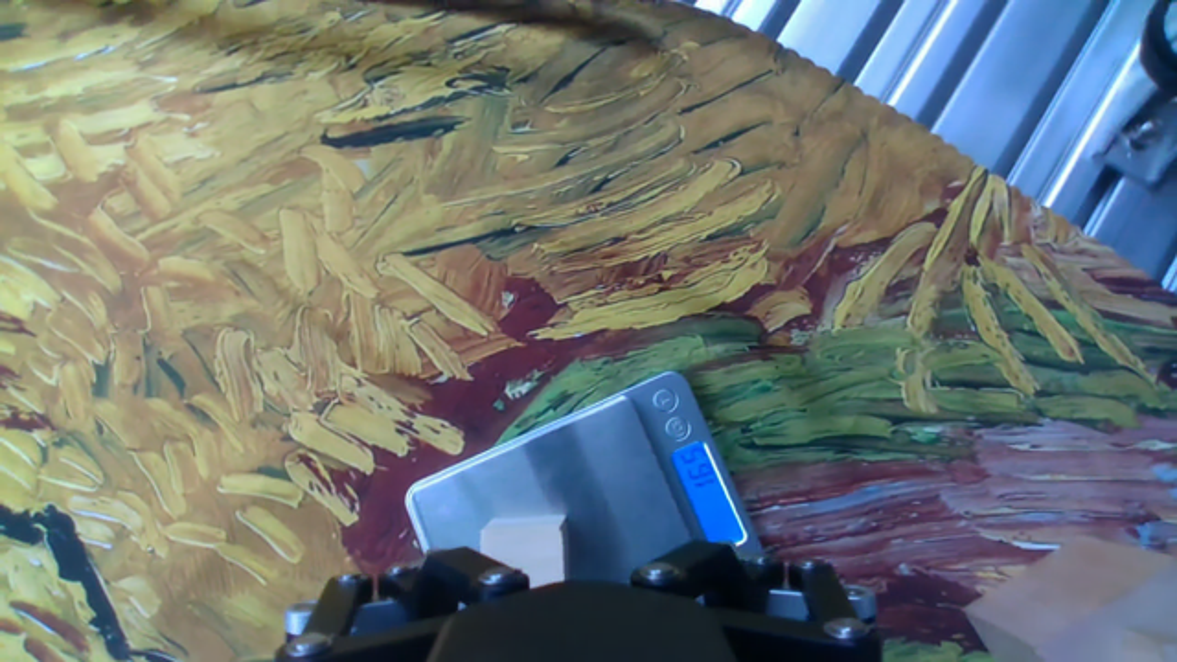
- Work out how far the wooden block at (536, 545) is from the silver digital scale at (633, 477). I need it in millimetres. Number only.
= 54
